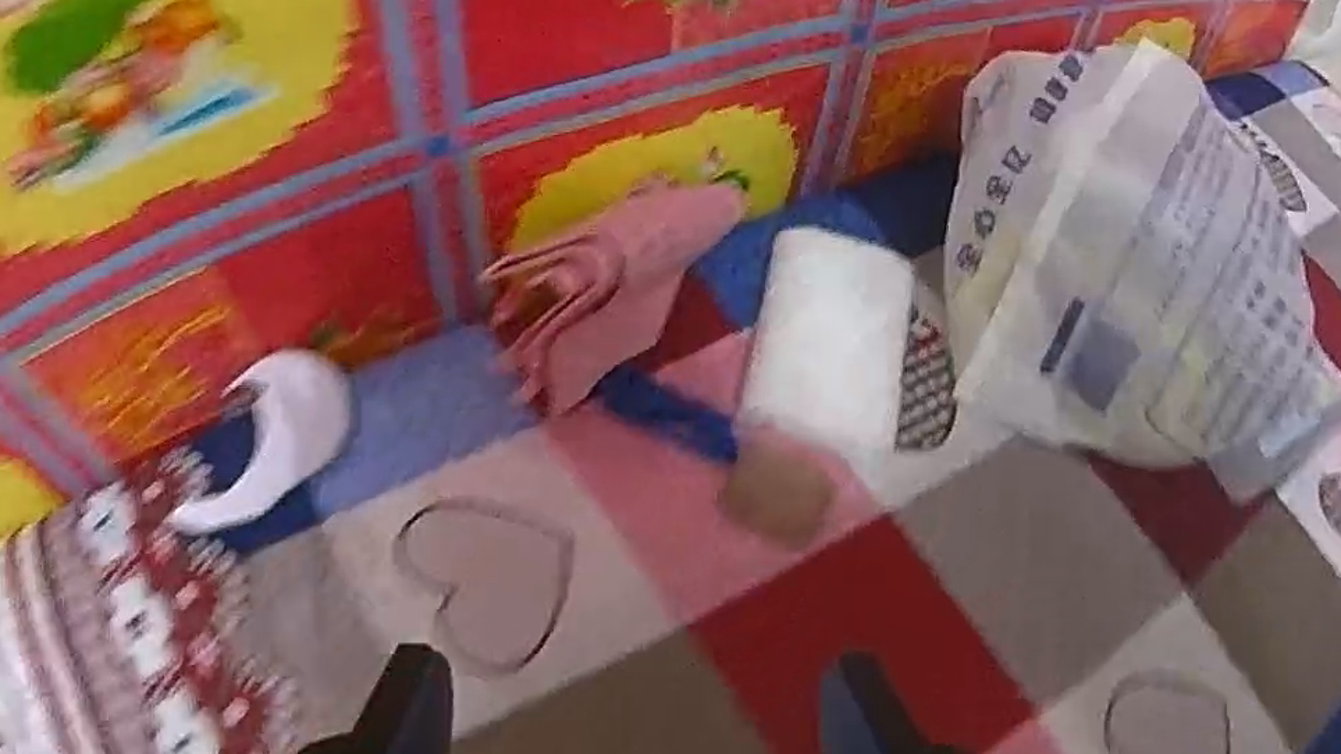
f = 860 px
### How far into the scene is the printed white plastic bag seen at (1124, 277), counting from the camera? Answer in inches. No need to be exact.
Depth: 9in.

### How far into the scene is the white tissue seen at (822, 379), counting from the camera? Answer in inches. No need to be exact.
Depth: 10in.

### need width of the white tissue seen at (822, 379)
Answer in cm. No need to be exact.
It's about 5cm across.

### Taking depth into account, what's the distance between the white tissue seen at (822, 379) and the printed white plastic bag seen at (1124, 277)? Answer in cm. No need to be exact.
Around 11cm.

